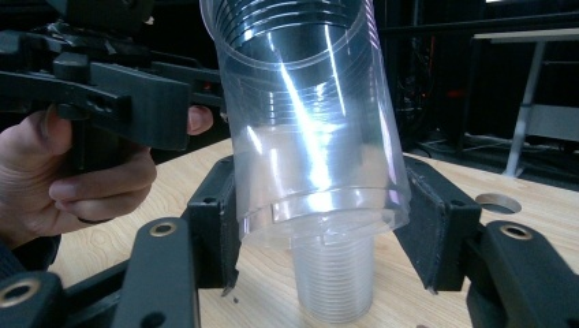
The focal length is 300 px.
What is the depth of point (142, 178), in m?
0.185
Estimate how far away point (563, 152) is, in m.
1.679
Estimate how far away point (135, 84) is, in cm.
9.9
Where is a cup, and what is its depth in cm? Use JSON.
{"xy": [314, 129], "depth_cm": 7.2}
